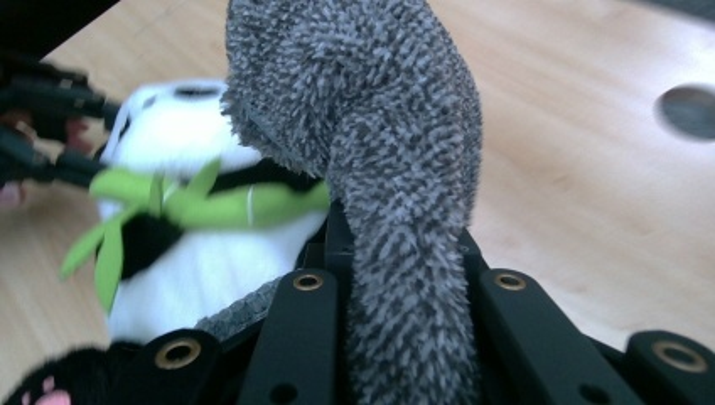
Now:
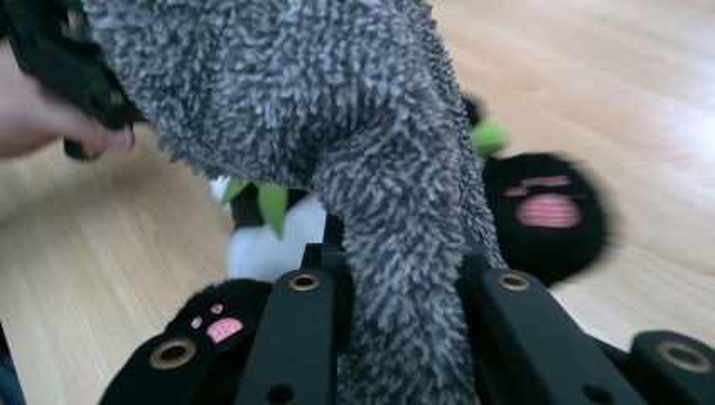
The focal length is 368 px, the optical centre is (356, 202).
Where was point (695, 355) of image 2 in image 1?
on the gripper
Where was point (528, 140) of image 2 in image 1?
hidden
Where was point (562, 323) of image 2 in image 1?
on the gripper
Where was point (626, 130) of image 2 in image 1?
[520, 152]
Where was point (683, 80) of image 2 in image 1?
[574, 100]
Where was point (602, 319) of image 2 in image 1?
hidden
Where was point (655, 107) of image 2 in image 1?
[547, 128]
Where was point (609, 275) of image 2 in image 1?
hidden
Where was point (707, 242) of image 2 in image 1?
[578, 262]
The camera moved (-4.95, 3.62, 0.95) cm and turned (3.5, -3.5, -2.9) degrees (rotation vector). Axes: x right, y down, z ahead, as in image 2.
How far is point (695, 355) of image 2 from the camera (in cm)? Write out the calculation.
Same point in image 1: it moves with the camera, so can't triangulate
Depth ≈ 5.6 cm
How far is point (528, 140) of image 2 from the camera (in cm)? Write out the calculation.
Same point in image 1: hidden, so can't triangulate
Depth ≈ 26.3 cm
